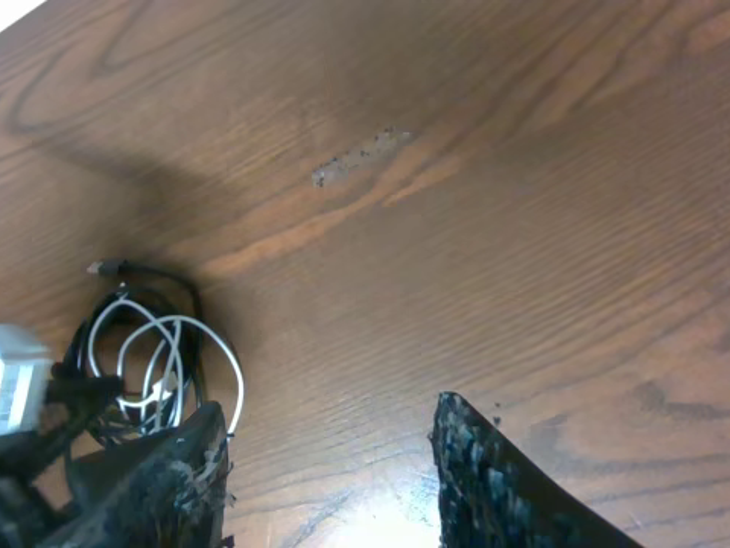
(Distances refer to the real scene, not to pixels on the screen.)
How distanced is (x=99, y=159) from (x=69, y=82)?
0.297ft

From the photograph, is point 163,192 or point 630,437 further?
point 163,192

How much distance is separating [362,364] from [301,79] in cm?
23.4

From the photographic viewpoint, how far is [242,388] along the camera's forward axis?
0.38m

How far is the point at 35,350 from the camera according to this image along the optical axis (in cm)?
21.7

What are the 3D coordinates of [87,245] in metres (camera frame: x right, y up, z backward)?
(-0.250, 0.025, -0.421)

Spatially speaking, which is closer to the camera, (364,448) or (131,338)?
(364,448)

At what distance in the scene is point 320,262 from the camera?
14.95 inches

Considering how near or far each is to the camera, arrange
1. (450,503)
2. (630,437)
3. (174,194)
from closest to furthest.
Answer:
(450,503) → (630,437) → (174,194)

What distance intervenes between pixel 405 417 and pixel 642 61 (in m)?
0.29

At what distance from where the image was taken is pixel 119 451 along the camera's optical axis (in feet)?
0.79

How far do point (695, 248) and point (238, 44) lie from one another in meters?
0.38

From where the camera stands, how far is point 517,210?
0.36 meters

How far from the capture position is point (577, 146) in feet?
1.17

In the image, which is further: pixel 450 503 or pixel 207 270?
pixel 207 270

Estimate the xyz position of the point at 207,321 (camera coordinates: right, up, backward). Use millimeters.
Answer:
(-128, -39, -391)

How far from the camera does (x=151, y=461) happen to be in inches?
2.69

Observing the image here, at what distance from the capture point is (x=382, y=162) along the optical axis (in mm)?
380

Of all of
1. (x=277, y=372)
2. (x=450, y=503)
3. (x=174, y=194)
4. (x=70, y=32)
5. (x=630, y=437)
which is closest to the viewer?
(x=450, y=503)

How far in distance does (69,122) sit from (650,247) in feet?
1.62

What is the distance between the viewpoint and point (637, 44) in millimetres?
355

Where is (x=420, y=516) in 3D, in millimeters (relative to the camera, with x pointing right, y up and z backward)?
(37, -167, -345)

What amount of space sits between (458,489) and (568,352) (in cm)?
28.2
